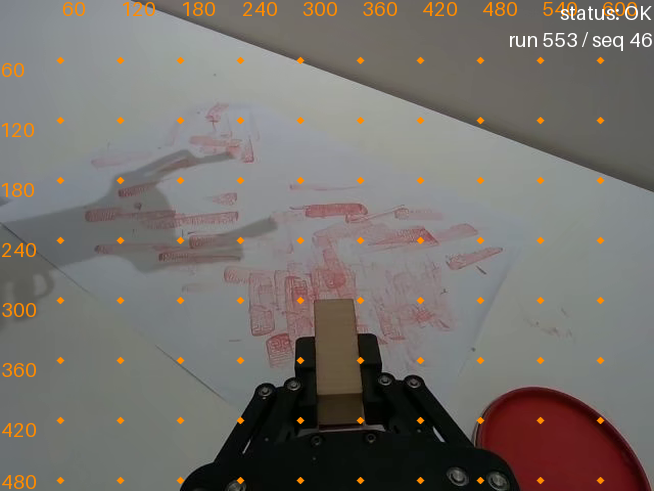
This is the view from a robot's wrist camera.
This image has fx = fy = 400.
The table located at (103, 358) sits 189 mm from the camera.
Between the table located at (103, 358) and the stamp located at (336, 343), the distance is 116 mm.
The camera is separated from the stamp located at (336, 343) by 157 mm.
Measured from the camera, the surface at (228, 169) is 294 mm away.
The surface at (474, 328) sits 213 mm from the camera.
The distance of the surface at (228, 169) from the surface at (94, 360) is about 157 mm.
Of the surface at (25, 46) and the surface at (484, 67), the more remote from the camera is the surface at (25, 46).
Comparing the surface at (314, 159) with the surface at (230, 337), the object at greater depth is the surface at (314, 159).
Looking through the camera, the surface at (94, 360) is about 188 mm away.
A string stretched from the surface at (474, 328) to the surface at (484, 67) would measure 252 mm.
